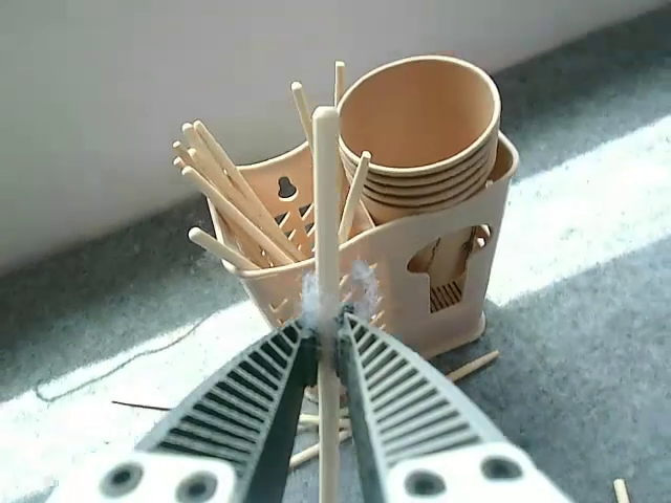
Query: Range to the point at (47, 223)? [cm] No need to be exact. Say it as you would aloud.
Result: forty-four centimetres
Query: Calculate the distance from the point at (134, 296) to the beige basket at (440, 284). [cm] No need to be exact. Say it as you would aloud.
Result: twenty-seven centimetres
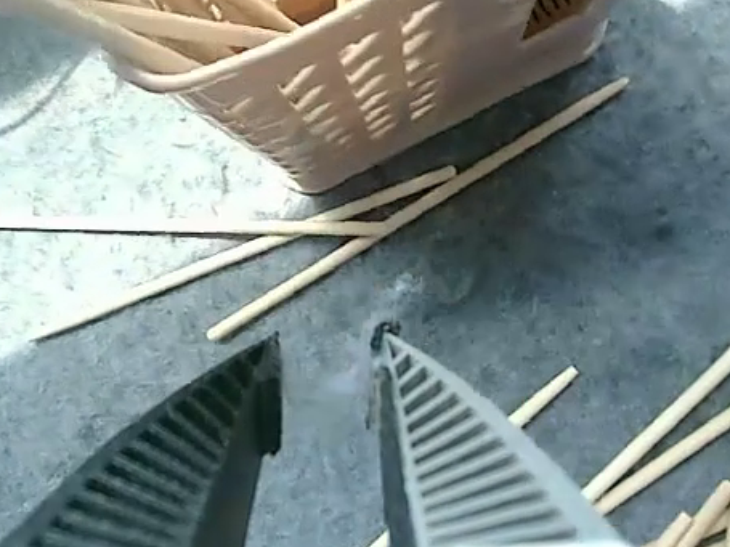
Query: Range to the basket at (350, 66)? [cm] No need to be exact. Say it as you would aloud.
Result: seventeen centimetres
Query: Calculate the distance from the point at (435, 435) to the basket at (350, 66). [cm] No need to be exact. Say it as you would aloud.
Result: ten centimetres
